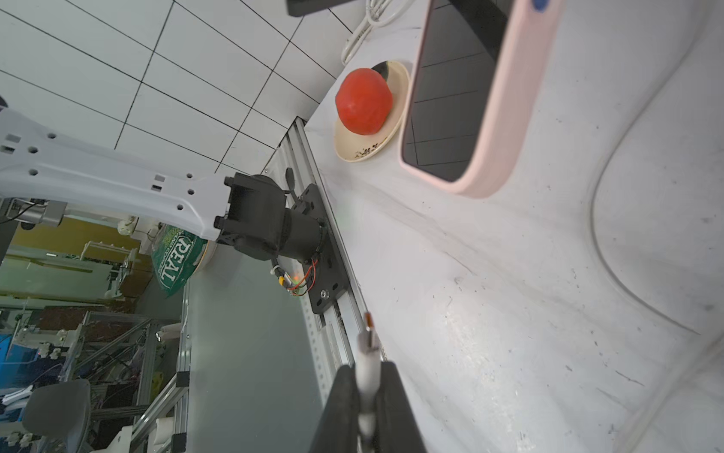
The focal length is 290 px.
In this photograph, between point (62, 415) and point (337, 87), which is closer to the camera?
point (337, 87)

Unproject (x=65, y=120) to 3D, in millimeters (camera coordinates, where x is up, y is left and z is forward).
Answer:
(169, 502, 490)

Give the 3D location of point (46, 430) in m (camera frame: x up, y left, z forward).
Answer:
(-1.144, 1.899, 1.822)

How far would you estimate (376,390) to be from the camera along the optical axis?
8.1 centimetres

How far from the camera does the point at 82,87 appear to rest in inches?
18.49

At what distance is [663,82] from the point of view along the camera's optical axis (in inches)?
7.85

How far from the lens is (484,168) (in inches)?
2.90

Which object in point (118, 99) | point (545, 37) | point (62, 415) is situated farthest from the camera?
point (62, 415)

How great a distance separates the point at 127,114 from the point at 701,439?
759 millimetres

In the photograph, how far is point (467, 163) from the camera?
7.8 centimetres

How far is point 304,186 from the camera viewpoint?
1.710ft

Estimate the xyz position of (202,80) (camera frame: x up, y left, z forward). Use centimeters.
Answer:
(24.9, 28.8, 52.0)

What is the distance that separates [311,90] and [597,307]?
22.65 inches

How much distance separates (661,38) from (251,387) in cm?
60.5

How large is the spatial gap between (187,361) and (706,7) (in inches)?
36.17

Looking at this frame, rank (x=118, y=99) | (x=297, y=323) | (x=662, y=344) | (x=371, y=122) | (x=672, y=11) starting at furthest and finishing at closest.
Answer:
(x=118, y=99) > (x=297, y=323) > (x=371, y=122) > (x=672, y=11) > (x=662, y=344)

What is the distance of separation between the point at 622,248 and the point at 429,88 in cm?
18.4

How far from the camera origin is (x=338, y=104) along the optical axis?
39.3cm

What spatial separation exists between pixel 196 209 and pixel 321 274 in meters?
0.175

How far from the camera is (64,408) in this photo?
6.100 feet

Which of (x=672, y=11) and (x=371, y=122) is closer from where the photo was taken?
(x=672, y=11)

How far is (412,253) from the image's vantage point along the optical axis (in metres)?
0.318
